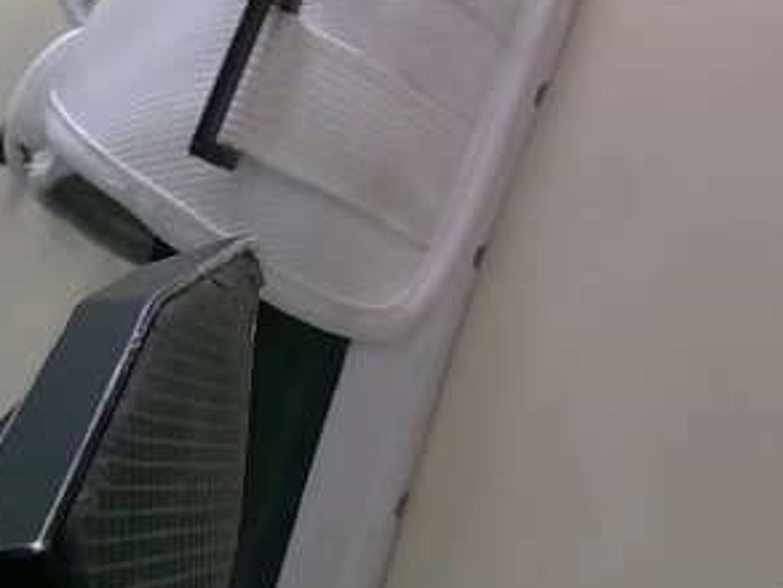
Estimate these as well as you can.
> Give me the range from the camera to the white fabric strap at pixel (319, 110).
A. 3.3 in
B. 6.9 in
B
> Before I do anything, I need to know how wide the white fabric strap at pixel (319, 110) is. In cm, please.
2.3 cm
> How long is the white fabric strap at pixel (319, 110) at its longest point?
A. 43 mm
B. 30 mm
A
